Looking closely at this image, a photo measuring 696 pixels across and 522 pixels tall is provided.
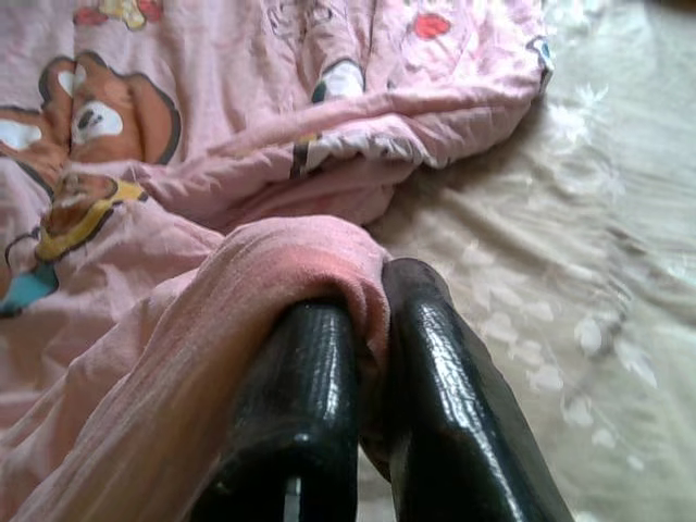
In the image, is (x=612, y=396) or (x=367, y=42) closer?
(x=612, y=396)

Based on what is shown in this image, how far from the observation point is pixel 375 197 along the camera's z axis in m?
0.376

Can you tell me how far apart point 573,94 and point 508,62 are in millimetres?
104

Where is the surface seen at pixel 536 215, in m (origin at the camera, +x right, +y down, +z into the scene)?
(0.192, -0.040, 0.430)

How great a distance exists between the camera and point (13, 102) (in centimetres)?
43.8

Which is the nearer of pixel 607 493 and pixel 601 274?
pixel 607 493

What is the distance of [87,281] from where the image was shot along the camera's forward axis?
0.240 m

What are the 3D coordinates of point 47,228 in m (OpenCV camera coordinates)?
(-0.173, -0.016, 0.252)

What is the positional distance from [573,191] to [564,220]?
0.046 m

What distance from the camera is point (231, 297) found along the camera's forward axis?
7.7cm

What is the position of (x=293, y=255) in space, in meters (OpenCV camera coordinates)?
(-0.009, 0.000, 0.073)

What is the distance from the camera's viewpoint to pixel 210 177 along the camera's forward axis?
30.7 centimetres

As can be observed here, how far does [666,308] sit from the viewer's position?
1.236ft

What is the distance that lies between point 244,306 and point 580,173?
496mm

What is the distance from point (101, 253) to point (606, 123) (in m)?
0.570

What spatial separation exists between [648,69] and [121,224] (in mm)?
726

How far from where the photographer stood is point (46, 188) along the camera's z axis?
36.6cm

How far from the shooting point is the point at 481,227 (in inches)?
16.27

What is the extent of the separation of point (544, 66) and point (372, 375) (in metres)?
0.555

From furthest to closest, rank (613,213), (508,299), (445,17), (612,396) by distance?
1. (445,17)
2. (613,213)
3. (508,299)
4. (612,396)

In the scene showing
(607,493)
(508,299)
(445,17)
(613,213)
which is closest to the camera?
(607,493)

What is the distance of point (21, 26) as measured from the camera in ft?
1.648

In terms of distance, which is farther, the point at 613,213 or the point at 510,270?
the point at 613,213
